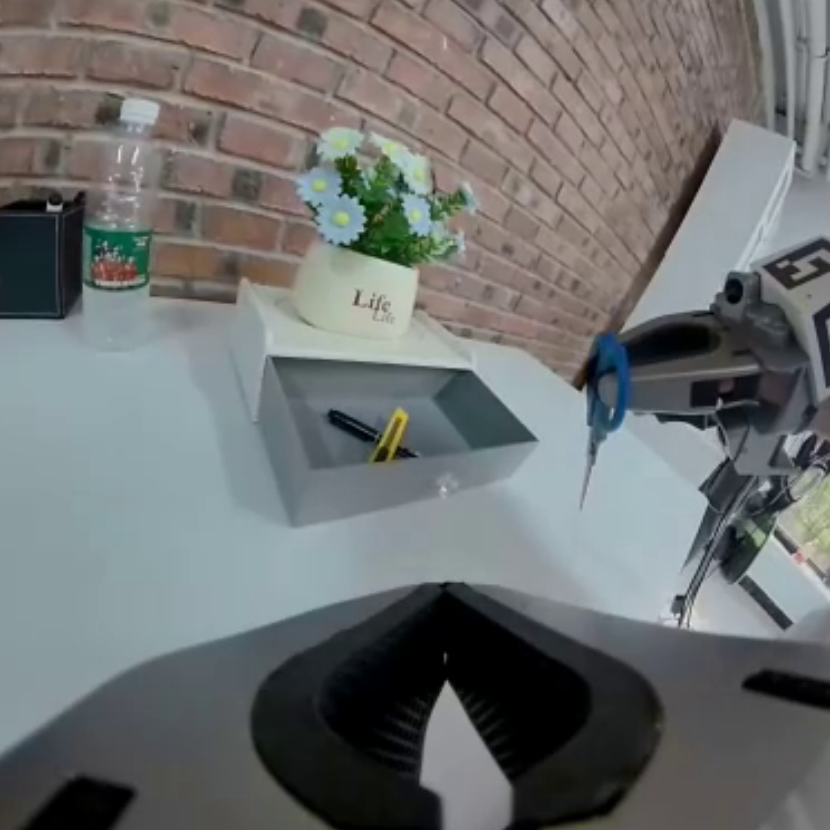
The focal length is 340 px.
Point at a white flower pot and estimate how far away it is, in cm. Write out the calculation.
Position in the image: (346, 293)
Edges: (344, 332), (365, 257)
Size in pixels = √((365 − 344)² + (332 − 257)²) = 78 px
Physical size ≈ 7.2 cm
Depth = focal length × physical size ÷ size in pixels = 340 × 7.2 ÷ 78 = 31.4 cm
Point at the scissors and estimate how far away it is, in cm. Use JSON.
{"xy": [610, 355], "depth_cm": 18.7}
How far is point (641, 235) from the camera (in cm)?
101.3
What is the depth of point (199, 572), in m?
0.156
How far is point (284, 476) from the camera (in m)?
0.214
